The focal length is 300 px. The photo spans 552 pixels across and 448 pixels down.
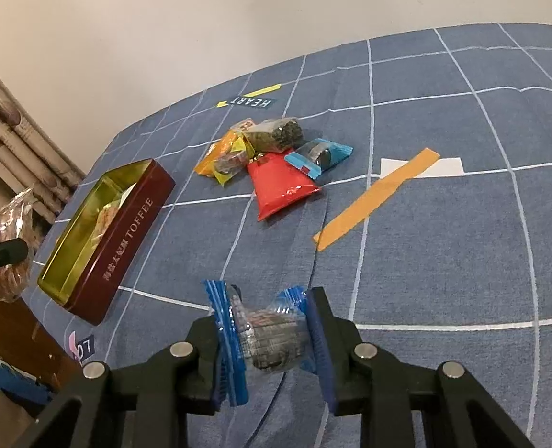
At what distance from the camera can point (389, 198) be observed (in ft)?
0.739

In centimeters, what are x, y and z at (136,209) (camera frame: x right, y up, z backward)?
(-17.8, 1.8, -34.7)

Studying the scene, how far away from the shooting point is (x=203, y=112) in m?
0.539

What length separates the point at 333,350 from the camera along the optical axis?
7.7 cm

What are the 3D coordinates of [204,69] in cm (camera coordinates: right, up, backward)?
(-16.0, 34.8, -58.5)

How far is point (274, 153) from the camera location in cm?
31.4

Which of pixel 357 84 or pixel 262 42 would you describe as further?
pixel 262 42

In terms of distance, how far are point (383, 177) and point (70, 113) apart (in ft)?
3.512

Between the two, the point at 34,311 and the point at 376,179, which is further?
the point at 34,311

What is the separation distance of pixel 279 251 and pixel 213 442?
162 millimetres

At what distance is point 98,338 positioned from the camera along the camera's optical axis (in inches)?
10.99

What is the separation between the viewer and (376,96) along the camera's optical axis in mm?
319

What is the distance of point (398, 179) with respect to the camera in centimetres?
23.1

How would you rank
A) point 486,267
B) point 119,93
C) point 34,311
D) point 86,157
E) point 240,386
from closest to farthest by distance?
point 240,386, point 486,267, point 34,311, point 119,93, point 86,157

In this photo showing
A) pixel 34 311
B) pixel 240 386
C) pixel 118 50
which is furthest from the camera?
pixel 118 50

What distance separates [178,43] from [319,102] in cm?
40.0

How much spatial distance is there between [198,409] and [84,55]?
90.3 cm

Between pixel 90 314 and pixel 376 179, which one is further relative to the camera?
pixel 90 314

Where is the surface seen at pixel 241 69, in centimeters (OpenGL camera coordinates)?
(-7.3, 33.1, -56.5)

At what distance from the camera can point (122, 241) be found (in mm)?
328

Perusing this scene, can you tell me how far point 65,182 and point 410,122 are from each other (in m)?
1.358

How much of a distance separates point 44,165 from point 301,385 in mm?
1366

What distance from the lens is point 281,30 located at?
47.1 centimetres
